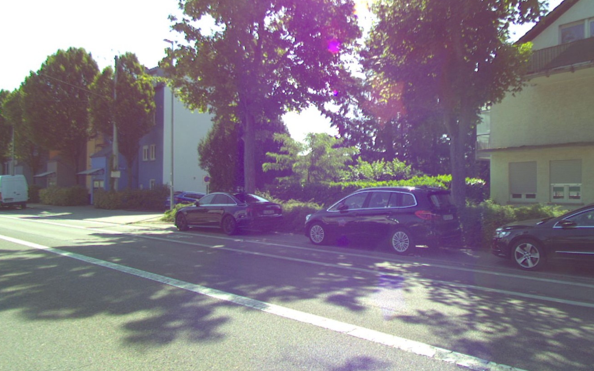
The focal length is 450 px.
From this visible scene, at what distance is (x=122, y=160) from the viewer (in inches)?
1491

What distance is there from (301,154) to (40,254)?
15.6 m

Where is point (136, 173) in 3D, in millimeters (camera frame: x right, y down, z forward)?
(-13162, -1004, 38582)

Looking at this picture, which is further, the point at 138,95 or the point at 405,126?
the point at 405,126

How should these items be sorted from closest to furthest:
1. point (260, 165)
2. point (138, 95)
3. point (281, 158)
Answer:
point (281, 158) < point (260, 165) < point (138, 95)

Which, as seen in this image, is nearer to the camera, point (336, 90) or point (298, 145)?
point (336, 90)

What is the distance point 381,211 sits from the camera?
10914 millimetres

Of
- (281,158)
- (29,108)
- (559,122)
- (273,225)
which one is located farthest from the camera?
(29,108)

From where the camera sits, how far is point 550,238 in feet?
26.9

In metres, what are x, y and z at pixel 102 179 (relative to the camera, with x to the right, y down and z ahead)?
(-15.27, -0.49, 37.22)

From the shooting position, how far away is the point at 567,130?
56.6ft

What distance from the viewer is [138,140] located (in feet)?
112

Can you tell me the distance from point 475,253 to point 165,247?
774 cm

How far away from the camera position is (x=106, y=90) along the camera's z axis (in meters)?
33.7

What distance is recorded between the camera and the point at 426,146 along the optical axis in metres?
32.8

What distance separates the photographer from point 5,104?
4770 centimetres

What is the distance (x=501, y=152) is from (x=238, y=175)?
544 inches

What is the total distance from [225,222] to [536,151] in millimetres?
12926

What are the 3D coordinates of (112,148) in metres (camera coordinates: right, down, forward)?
(-15.11, -3.00, 38.79)

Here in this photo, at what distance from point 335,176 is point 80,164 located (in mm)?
31611

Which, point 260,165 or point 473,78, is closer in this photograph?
point 473,78

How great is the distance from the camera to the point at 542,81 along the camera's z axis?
17.6 meters

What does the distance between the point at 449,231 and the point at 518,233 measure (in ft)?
6.79
